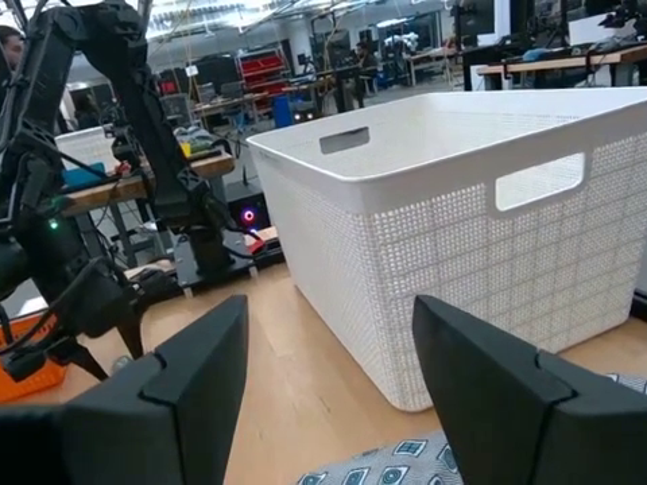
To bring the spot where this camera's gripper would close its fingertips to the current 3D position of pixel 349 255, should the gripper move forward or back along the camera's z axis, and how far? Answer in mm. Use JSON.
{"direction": "forward", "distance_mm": 231}

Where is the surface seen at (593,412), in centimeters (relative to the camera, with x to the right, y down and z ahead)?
(3.4, 2.1, 5.6)

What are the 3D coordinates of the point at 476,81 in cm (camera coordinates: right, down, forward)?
(125.6, -132.9, 366.3)

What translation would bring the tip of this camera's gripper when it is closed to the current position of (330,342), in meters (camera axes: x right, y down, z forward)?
(0.004, 0.095, 0.385)

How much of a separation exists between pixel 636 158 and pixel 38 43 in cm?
56.5

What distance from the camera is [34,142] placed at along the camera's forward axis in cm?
39.1

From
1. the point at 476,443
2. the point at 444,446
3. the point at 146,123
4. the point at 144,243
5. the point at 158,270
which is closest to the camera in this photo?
the point at 476,443

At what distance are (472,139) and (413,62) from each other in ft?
18.230

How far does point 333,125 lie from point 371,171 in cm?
9.0

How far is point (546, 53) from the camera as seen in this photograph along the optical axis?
10.344 ft

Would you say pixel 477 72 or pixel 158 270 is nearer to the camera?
pixel 158 270

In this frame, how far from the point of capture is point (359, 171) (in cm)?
65.6

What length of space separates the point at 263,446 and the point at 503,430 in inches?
13.55

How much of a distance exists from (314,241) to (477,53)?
3.706 meters

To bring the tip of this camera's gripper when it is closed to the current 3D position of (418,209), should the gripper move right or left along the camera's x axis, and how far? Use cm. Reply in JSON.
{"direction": "right", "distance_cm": 6.0}

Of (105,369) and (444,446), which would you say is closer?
(444,446)

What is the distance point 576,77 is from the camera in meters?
3.135

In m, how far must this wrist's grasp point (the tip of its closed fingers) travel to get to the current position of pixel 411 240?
0.207

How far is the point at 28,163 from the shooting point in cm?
38.5

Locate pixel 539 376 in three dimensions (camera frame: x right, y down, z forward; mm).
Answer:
(32, 20, 67)

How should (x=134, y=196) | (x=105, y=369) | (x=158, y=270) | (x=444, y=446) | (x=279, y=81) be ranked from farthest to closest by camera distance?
(x=279, y=81)
(x=134, y=196)
(x=158, y=270)
(x=105, y=369)
(x=444, y=446)

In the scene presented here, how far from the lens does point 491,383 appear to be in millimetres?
74

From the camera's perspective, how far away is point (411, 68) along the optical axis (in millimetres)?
5604

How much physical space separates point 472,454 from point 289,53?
5910mm

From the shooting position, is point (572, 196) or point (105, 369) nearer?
point (572, 196)

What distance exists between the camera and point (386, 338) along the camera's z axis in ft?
1.127

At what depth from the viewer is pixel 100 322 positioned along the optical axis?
0.412 m
